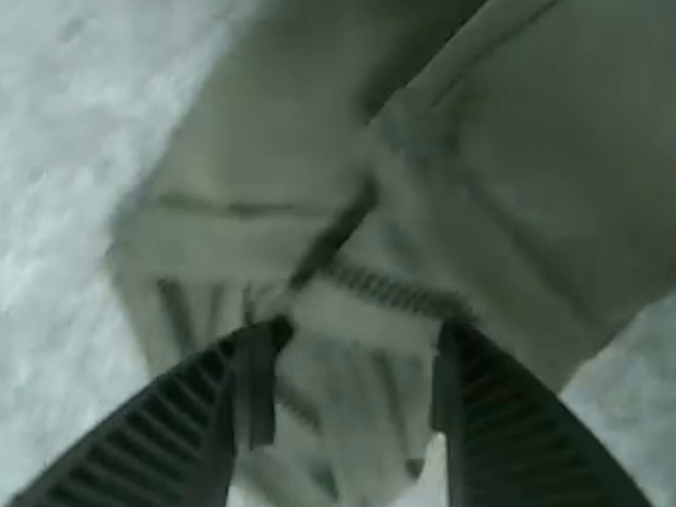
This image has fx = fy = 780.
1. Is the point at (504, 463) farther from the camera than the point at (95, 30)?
no
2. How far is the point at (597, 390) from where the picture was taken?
roughly 203mm
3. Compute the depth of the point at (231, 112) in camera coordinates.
roughly 192mm
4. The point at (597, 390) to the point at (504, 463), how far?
roughly 114mm
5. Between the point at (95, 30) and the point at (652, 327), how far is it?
roughly 155mm
